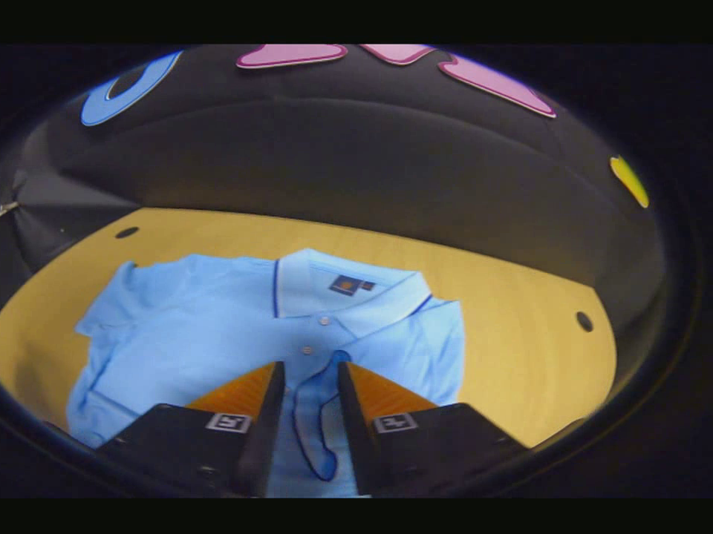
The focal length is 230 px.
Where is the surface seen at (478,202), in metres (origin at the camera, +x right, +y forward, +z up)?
(0.186, 0.273, 0.110)

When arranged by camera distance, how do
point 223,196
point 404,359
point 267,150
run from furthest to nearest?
1. point 223,196
2. point 267,150
3. point 404,359

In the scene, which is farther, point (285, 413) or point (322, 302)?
point (322, 302)

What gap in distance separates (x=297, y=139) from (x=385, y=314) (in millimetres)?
265

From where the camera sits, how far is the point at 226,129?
0.22 metres

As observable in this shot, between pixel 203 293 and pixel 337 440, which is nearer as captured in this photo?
pixel 337 440

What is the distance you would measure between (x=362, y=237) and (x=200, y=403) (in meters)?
0.33

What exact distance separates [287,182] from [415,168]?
0.19 metres

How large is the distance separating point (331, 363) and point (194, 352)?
123mm

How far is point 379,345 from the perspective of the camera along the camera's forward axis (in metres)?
0.19

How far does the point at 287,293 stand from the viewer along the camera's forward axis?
0.731 ft

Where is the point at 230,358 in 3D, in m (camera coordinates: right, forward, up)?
(-0.102, 0.151, -0.087)

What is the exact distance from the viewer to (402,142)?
0.745 feet

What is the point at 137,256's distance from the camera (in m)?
0.22

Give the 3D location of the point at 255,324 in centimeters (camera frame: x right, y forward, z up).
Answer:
(-9.0, 18.4, -5.9)

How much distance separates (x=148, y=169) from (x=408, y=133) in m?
0.51

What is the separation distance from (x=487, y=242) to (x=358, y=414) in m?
0.36

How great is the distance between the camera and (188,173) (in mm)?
293

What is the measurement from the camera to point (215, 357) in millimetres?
147

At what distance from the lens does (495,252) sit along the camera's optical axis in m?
0.34

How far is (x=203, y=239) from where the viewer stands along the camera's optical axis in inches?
11.25

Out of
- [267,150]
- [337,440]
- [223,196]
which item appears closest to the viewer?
[337,440]

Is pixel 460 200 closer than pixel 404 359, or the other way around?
pixel 404 359
